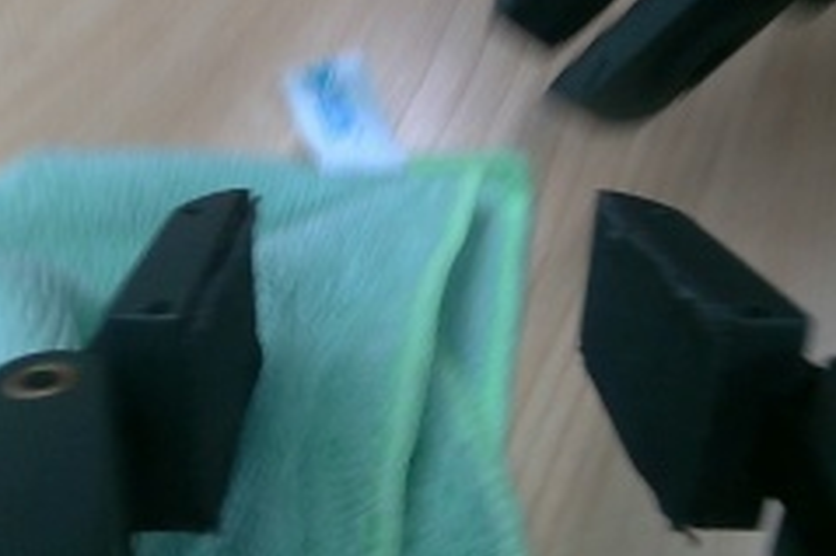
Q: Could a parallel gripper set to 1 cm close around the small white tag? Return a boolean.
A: false
